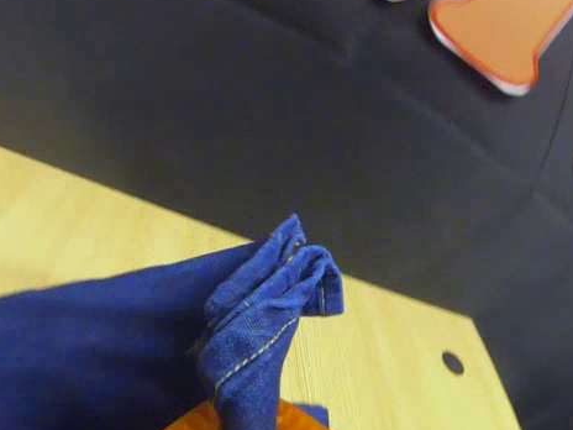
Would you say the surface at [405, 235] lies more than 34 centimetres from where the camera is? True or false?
true
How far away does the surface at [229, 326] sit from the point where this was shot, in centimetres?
11.9 centimetres
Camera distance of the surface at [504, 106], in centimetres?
39.9 centimetres
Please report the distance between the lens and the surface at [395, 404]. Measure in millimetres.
415 millimetres
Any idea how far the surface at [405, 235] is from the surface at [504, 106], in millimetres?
250 millimetres
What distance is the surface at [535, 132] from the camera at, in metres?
0.420 metres
